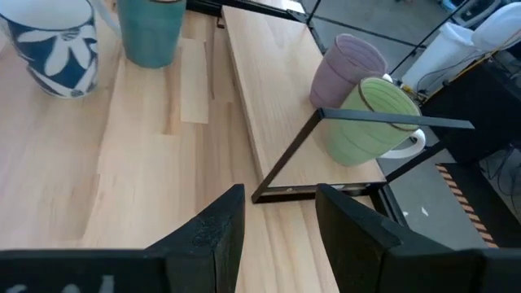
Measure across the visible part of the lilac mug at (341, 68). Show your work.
Real span ≈ 11.0 cm
Opposite edges: (310, 91), (372, 46)
Apparent span = √((372 − 310)² + (91 − 46)²) = 77 px
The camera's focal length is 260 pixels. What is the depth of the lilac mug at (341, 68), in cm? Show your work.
Depth = focal length × real span ÷ apparent span = 260 × 11.0 ÷ 77 = 37.1 cm
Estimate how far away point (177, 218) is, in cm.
30.3
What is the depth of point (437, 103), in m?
2.125
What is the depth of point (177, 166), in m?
0.341
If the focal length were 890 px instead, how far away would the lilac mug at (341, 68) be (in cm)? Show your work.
Depth = focal length × real span ÷ apparent span = 890 × 11.0 ÷ 77 = 127.1 cm
